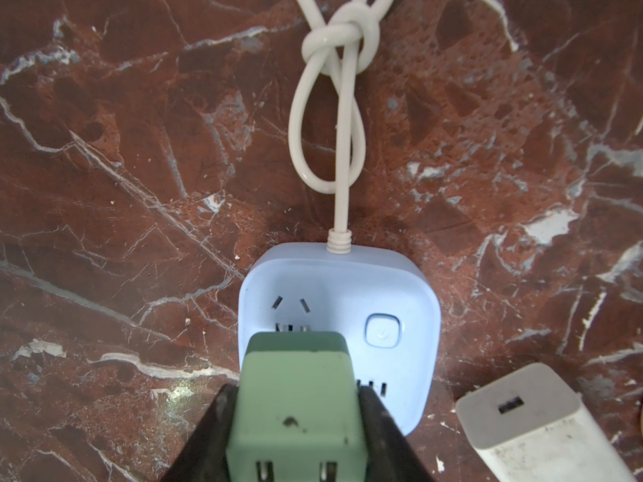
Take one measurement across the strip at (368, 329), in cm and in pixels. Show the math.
True span ~ 9.8 cm
Edge pixels: (245, 278), (436, 358)
Apparent span = sqrt((436 - 245)**2 + (358 - 278)**2) = 207 px
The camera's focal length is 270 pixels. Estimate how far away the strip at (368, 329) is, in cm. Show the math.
Depth = focal length * true span / apparent span = 270 * 9.8 / 207 = 12.8 cm
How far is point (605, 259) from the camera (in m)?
0.133
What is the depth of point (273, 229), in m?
0.155
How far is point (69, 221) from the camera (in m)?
0.176
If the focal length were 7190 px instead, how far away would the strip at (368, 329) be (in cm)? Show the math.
Depth = focal length * true span / apparent span = 7190 * 9.8 / 207 = 340.4 cm
